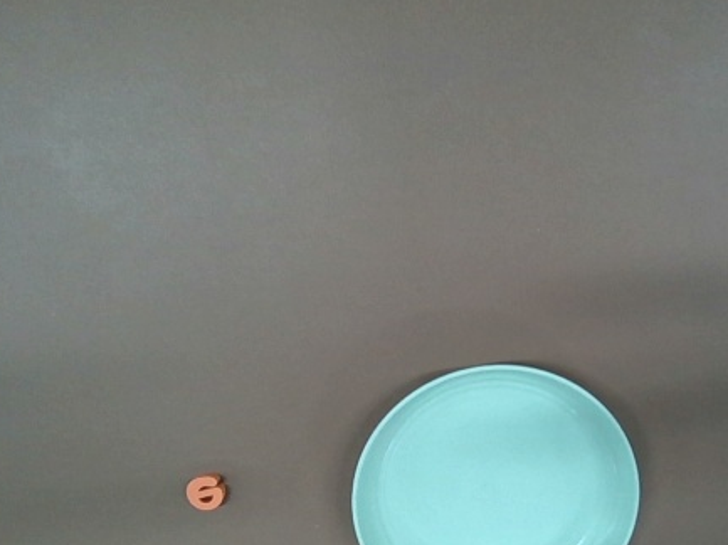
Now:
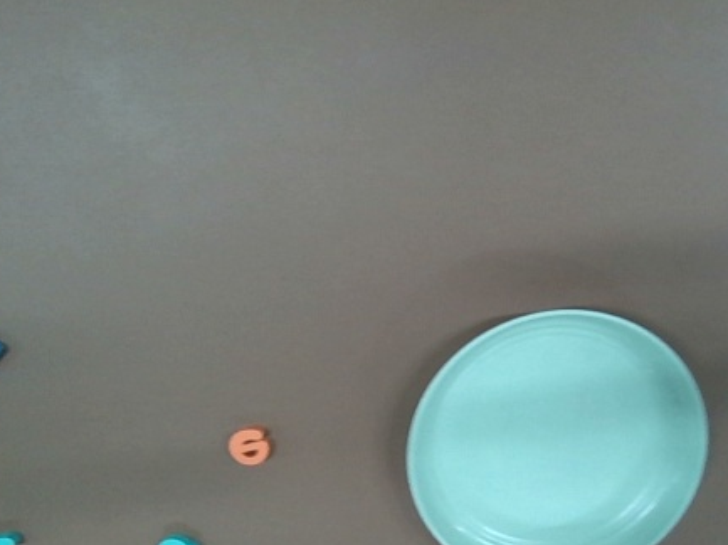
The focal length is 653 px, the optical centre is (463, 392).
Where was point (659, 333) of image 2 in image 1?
[592, 385]
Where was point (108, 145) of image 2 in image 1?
[73, 217]
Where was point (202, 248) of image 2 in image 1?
[160, 308]
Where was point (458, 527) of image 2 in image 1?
out of view
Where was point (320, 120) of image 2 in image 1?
[266, 192]
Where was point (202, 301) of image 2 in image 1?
[160, 357]
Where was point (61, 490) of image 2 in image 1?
[29, 533]
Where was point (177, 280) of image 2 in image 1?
[137, 337]
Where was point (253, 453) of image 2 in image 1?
[208, 499]
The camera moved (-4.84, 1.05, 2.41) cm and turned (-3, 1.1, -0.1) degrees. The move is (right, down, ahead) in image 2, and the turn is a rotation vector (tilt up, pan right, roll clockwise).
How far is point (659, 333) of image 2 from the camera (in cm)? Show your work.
In image 1: (592, 385)
Lens distortion: small
Without the rotation = (592, 385) rotated by (3, -1.1, 0.1) degrees = (579, 351)
Disparity in x = 579 - 659 = -80 px
Pixels from centre = 579 - 463 = 116 px
Depth = (focal length * move right - pixels from centre * move ahead) / disparity = (653 * (-4.84) - 116 * 2.41) / (-80) = (-3160.52 - 279.56) / (-80) = -3440.08 / (-80) = 43.0 cm
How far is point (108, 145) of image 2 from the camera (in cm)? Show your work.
In image 1: (73, 217)
Lens distortion: small
Without the rotation = (73, 217) rotated by (3, -1.1, 0.1) degrees = (50, 177)
Disparity in x = 50 - 108 = -58 px
Pixels from centre = 50 - 463 = -413 px
Depth = (focal length * move right - pixels from centre * move ahead) / disparity = (653 * (-4.84) - (-413) * 2.41) / (-58) = (-3160.52 - (-995.33)) / (-58) = -2165.19 / (-58) = 37.3 cm
